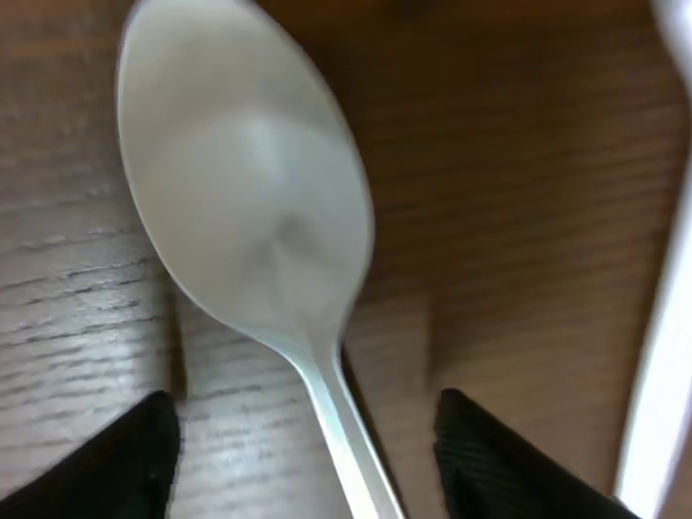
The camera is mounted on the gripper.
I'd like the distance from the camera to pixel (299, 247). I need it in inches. Roughly 3.4 in.
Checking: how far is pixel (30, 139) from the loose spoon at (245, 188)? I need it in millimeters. It comes to 39 mm.
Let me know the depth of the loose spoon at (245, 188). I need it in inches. Estimated at 3.2 in.
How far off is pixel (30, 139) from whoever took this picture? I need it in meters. Approximately 0.077 m.
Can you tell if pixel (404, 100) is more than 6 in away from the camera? No
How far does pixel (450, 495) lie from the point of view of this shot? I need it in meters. 0.090 m from the camera.
